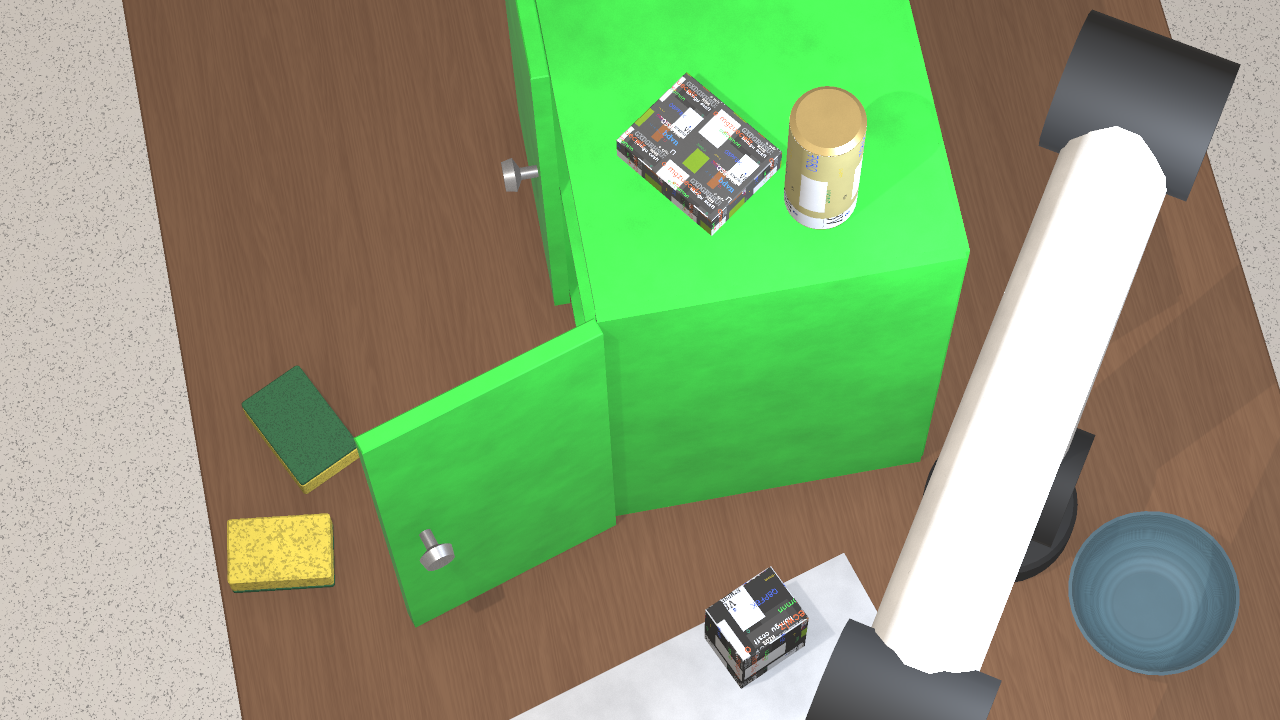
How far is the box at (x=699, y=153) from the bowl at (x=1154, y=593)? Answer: 0.64 meters
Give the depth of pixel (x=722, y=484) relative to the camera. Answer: 2.52 meters
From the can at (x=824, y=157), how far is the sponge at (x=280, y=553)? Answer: 0.71 meters
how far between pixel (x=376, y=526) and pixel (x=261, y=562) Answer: 0.11 meters
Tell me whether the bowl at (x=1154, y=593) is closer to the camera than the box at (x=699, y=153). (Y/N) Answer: N
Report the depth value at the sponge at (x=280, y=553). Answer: 2.51 meters
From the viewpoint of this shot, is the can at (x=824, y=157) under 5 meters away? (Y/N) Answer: Y
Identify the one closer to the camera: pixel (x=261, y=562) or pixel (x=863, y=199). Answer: pixel (x=863, y=199)
